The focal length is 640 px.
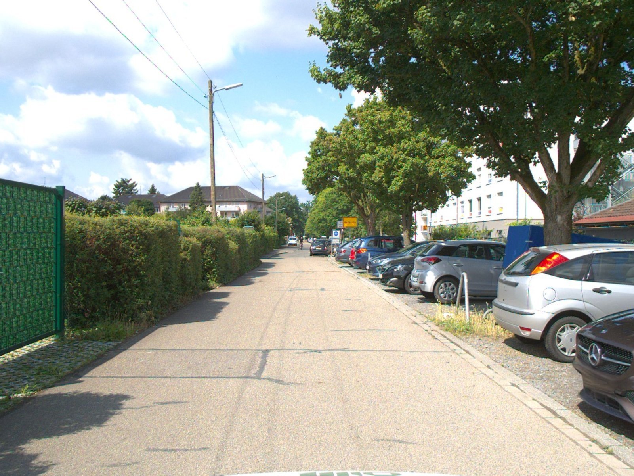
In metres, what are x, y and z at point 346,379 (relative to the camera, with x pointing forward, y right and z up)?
(7.03, 0.32, -1.47)

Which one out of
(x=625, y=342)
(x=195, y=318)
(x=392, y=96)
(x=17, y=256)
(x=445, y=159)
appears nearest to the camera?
(x=625, y=342)

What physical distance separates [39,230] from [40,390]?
9.75 feet

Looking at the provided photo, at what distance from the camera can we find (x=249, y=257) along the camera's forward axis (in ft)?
98.8

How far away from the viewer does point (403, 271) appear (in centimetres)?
1774

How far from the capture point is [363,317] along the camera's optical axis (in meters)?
12.5

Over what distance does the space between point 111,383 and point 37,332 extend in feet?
8.43

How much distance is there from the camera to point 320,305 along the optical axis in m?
14.6

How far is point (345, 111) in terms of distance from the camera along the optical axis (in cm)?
3949

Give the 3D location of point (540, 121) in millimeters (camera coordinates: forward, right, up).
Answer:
(10337, 3615, 1796)

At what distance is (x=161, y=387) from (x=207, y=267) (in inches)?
512

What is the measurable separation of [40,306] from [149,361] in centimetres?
198

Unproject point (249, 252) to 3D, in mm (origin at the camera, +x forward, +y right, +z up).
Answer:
(30351, -3190, -637)

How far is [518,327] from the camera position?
27.8 ft

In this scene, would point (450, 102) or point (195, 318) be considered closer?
point (450, 102)

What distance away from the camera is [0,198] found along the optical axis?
7533 millimetres

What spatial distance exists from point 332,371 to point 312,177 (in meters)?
31.6

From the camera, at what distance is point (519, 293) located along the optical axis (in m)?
8.48

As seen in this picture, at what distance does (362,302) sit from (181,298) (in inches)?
173

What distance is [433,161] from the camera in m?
24.3

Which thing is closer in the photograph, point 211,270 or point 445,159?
point 211,270

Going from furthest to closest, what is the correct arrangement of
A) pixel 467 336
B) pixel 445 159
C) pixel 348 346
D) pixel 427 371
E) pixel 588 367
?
pixel 445 159 > pixel 467 336 > pixel 348 346 > pixel 427 371 > pixel 588 367
